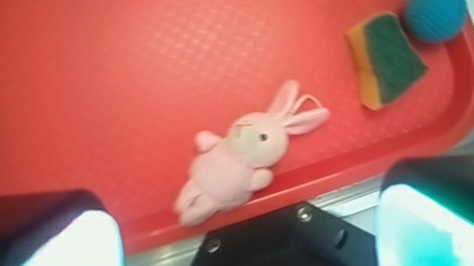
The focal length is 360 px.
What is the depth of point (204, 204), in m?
0.208
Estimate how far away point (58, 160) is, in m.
0.226
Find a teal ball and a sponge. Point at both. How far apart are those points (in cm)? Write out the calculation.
Teal ball: at (435, 12), depth ≈ 22.3 cm
Sponge: at (390, 65), depth ≈ 22.1 cm
Offset in the image plane ≈ 4.6 cm
Depth offset = 22.3 - 22.1 = 0.2 cm
Total distance = sqrt(offset in the image plane^2 + depth offset^2) = sqrt(4.6^2 + 0.2^2) = 4.6 cm
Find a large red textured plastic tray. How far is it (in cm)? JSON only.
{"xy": [80, 62], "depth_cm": 23.6}
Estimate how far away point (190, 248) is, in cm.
22.4
